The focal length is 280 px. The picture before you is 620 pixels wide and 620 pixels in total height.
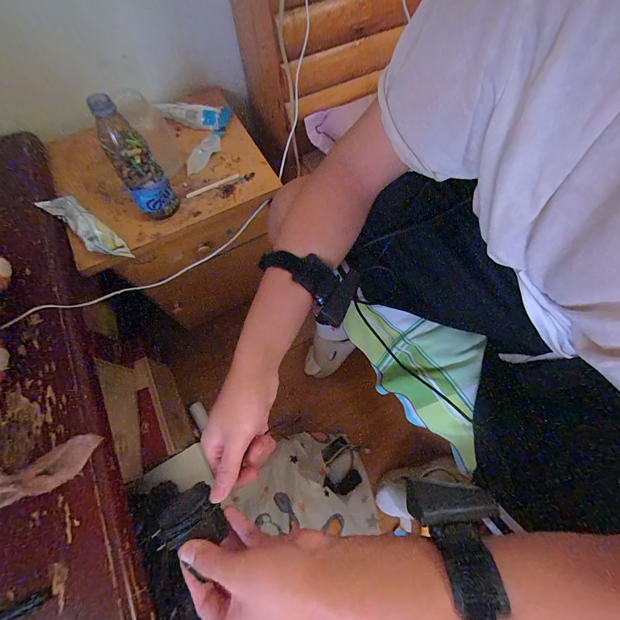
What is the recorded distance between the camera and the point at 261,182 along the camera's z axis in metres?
0.572

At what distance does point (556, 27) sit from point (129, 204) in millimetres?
612

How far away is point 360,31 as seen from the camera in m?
0.518

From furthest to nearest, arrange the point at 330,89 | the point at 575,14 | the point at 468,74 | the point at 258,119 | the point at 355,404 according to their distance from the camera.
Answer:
the point at 355,404 → the point at 258,119 → the point at 330,89 → the point at 468,74 → the point at 575,14

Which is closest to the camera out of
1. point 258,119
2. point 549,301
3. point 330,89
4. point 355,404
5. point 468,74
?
point 468,74

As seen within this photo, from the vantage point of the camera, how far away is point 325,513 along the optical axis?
23.15 inches

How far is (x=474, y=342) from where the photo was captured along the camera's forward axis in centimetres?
47.7

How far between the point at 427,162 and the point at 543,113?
3.54 inches

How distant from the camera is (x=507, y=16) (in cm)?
17.5

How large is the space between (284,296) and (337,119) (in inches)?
20.47

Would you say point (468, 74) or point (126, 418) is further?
point (126, 418)

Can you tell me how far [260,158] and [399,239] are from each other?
1.222 feet

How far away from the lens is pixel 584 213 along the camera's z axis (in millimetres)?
241

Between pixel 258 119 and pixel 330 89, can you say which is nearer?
pixel 330 89

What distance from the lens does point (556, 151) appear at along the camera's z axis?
22.1 centimetres

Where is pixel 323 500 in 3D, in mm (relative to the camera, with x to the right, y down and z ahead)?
(29, 406, 606)

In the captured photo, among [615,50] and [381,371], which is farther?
[381,371]

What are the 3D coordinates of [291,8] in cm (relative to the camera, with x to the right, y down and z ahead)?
(-2.9, -46.1, 43.5)

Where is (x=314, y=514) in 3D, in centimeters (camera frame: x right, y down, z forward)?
(1.0, 42.1, 58.7)

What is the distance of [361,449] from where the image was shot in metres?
0.809

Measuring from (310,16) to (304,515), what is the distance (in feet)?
2.970

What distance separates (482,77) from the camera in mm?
208

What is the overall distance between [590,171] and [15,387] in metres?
0.671
